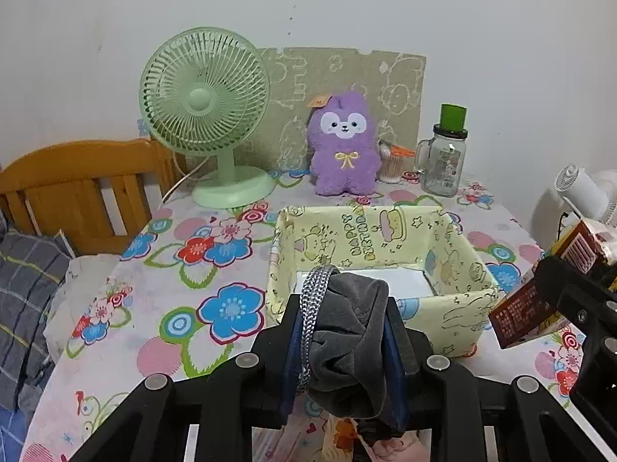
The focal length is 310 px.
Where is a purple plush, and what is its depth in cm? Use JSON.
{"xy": [345, 162], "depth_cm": 56.2}
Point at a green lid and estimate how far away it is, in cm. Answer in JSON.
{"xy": [452, 115], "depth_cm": 53.0}
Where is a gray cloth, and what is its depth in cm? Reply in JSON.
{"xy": [348, 377], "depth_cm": 9.5}
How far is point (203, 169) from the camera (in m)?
0.666
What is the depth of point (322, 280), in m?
0.108
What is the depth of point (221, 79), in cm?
38.9
